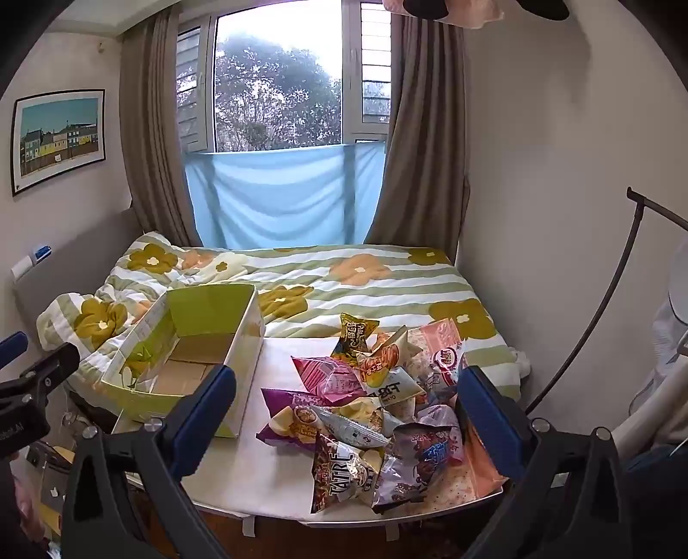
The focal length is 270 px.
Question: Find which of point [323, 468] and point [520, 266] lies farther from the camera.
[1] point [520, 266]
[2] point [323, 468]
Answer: 1

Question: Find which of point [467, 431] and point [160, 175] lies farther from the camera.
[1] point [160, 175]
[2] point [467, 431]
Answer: 1

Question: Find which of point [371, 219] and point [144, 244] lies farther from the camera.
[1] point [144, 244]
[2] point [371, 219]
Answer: 2

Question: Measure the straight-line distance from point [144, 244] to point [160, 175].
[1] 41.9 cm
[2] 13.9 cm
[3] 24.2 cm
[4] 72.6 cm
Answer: 1

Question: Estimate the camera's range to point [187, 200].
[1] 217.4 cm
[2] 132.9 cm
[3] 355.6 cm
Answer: 2

